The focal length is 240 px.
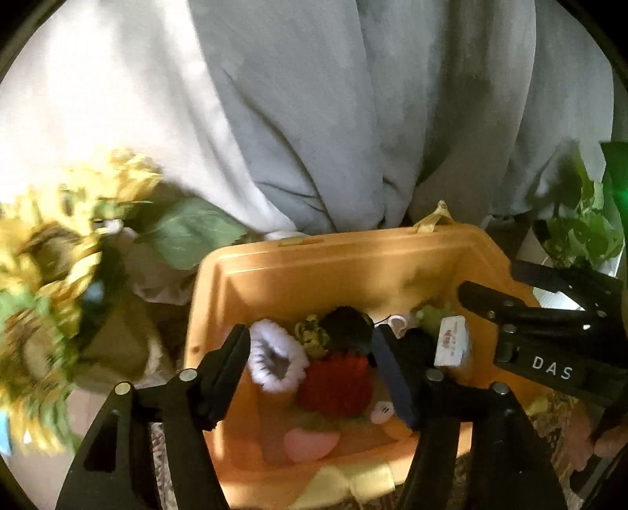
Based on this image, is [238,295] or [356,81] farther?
[238,295]

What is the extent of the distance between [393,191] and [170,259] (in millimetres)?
239

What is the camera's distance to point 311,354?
0.221 meters

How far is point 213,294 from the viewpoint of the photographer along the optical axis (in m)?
0.176

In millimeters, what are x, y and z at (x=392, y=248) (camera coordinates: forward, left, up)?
(219, -76, 17)

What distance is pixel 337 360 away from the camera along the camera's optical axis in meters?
0.206

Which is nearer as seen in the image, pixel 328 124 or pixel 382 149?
pixel 328 124

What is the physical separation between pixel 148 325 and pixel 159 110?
19.6 centimetres

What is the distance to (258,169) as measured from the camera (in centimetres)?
28.4

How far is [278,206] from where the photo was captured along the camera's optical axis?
328 mm

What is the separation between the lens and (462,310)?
249 mm

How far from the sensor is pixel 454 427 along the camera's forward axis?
49 millimetres

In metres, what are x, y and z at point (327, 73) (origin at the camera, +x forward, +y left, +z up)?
(0.137, -0.012, 0.144)

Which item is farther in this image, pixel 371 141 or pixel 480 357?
pixel 480 357

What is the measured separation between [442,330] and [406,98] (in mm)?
221

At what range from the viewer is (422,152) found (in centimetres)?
22.0

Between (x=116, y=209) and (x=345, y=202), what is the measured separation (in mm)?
214

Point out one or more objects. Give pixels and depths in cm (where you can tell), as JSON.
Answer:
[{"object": "printed tissue pack", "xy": [451, 343], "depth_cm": 18.6}, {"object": "orange bin", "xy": [314, 271], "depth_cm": 21.9}, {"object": "yellow flower-like toy", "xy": [312, 337], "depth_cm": 23.1}, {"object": "green potted plant", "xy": [581, 232]}, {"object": "black ball", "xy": [347, 326], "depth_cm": 23.5}]
